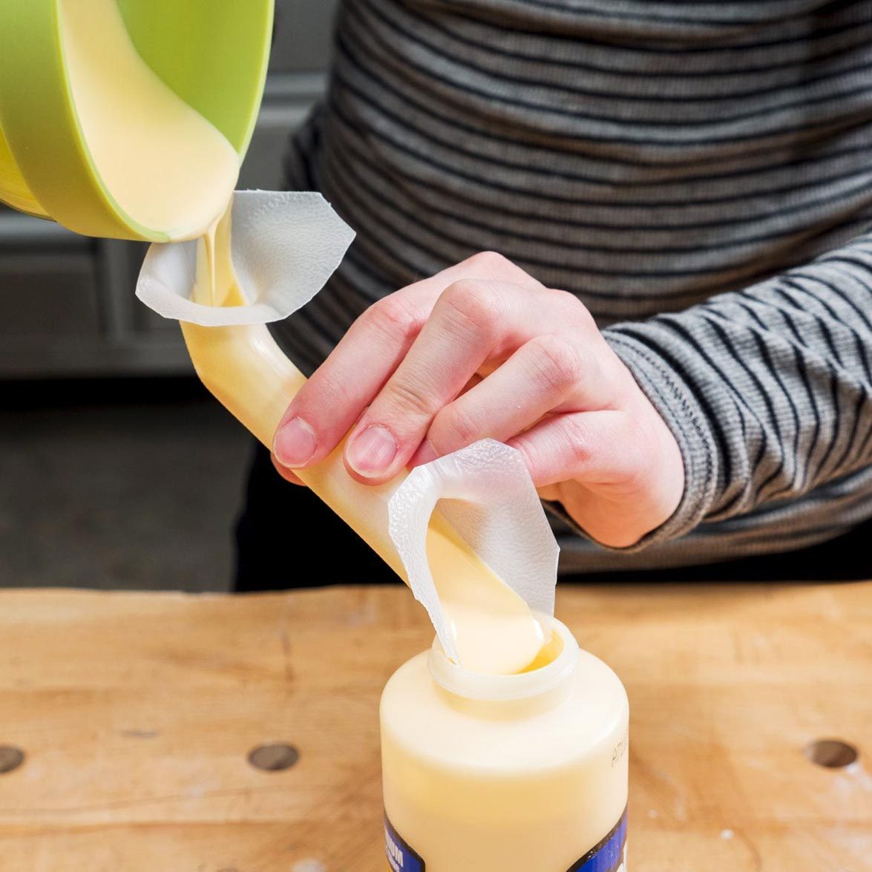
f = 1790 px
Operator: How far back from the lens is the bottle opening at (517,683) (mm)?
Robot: about 460 mm
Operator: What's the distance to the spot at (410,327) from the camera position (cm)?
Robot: about 52.6 cm
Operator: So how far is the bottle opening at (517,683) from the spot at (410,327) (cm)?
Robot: about 11.9 cm
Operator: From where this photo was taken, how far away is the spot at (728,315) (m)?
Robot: about 0.619 m
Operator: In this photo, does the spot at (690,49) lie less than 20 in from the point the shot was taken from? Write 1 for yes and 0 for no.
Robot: 0
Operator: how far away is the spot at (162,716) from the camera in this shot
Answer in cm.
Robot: about 59.4 cm
